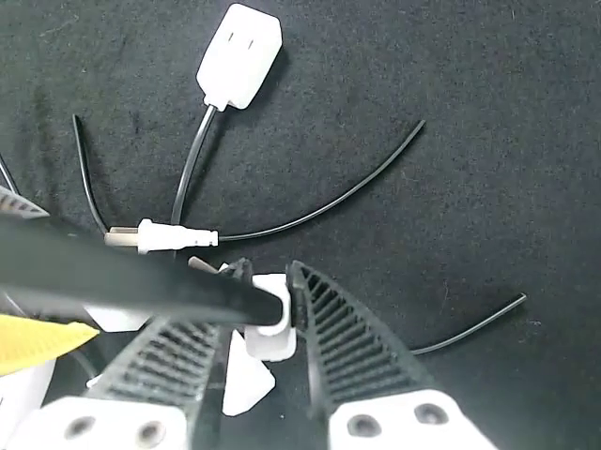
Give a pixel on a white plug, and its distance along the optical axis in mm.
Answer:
(268, 342), 118 mm

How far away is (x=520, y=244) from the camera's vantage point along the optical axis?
0.702 feet

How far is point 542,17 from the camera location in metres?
0.240

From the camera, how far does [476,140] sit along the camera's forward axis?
227 millimetres

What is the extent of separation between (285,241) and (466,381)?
0.109 metres

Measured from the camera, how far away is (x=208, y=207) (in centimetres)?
22.8

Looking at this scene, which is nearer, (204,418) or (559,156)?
(204,418)

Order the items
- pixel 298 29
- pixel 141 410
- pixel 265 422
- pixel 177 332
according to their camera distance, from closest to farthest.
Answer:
pixel 141 410
pixel 177 332
pixel 265 422
pixel 298 29

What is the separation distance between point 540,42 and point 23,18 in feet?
1.003

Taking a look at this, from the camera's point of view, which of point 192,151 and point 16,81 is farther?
point 16,81

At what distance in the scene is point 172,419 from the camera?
0.074 metres

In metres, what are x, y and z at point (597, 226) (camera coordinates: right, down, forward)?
(0.151, 0.004, 0.213)

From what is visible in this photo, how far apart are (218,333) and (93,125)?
192 mm

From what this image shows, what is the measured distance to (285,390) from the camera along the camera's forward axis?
20.6cm

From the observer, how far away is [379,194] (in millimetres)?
224

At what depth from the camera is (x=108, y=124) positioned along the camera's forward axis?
24.3 cm

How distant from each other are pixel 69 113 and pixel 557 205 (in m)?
0.269

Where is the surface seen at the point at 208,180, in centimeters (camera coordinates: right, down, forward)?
(-4.7, -2.1, 23.2)
